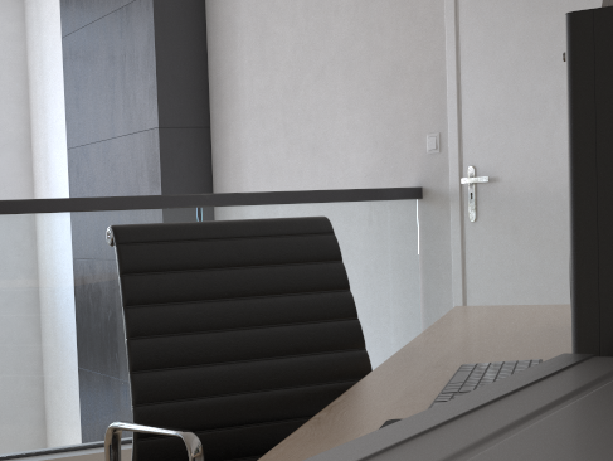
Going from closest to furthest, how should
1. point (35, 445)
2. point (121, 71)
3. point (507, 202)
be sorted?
point (35, 445)
point (507, 202)
point (121, 71)

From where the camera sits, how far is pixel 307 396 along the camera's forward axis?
2033mm

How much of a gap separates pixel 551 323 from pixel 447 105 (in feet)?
7.31

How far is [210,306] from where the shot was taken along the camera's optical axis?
199 cm

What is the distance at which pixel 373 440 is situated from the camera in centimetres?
32

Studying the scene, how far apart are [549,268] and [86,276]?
1.64 meters

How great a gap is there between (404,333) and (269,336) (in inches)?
105

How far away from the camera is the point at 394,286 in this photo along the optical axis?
15.2 ft

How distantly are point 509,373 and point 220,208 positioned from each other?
271cm

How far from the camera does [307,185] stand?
542 cm

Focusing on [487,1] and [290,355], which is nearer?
[290,355]

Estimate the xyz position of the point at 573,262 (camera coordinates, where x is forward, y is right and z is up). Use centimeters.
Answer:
(53, 12, -2)

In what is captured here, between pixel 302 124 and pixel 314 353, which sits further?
pixel 302 124

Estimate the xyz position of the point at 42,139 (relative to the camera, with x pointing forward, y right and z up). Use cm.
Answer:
(879, -211, 73)

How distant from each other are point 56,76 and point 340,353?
679 centimetres

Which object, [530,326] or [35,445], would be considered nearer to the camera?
[530,326]

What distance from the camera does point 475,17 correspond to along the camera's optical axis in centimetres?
437

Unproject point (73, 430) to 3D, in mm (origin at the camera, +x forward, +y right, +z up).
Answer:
(3885, -826, -710)

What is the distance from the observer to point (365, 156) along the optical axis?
501cm

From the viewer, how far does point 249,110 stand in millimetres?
5877

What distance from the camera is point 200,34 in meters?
6.24

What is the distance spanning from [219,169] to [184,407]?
4348 millimetres

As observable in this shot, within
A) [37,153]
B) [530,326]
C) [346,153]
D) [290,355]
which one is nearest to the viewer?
[290,355]
